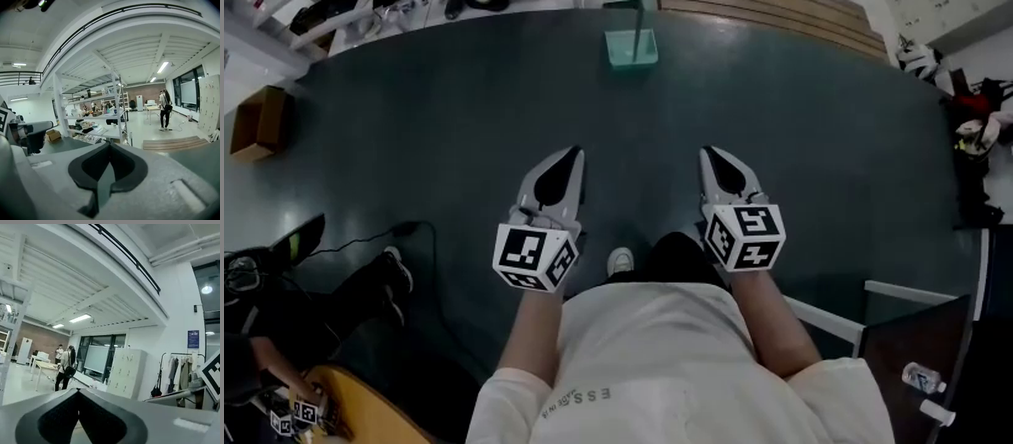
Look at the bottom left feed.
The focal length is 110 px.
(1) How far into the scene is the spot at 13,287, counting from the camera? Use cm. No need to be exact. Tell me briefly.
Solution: The camera sees the spot at 13,287 at a depth of 82cm.
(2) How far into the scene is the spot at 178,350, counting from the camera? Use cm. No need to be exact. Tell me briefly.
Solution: The camera sees the spot at 178,350 at a depth of 288cm.
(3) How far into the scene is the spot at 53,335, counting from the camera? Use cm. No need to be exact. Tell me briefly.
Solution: The camera sees the spot at 53,335 at a depth of 523cm.
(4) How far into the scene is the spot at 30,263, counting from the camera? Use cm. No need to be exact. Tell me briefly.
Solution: The camera sees the spot at 30,263 at a depth of 163cm.
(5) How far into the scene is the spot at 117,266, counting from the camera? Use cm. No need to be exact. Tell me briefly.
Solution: The camera sees the spot at 117,266 at a depth of 172cm.
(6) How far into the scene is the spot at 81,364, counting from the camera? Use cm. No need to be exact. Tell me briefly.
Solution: The camera sees the spot at 81,364 at a depth of 525cm.
